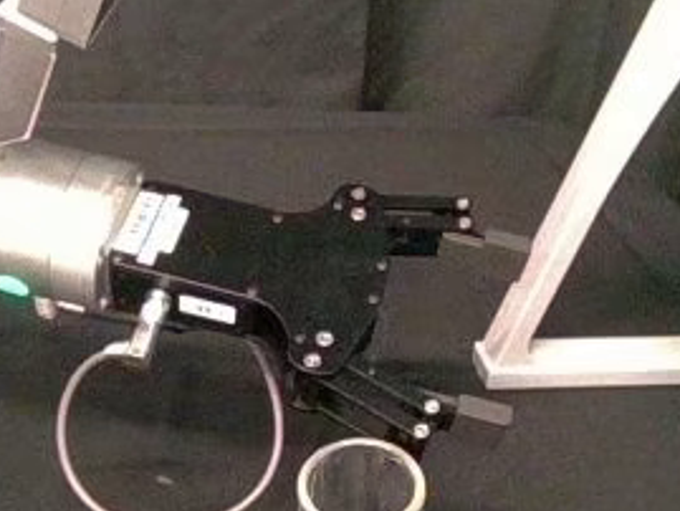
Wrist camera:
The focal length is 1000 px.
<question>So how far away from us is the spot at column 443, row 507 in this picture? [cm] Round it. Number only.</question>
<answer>44</answer>
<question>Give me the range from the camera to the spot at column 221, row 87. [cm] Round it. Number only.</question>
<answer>80</answer>
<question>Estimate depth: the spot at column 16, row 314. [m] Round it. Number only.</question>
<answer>0.51</answer>
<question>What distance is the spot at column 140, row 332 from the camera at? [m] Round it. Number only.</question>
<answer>0.34</answer>
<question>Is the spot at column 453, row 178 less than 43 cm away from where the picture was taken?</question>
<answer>no</answer>
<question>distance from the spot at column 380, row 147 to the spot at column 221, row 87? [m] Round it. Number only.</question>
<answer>0.14</answer>
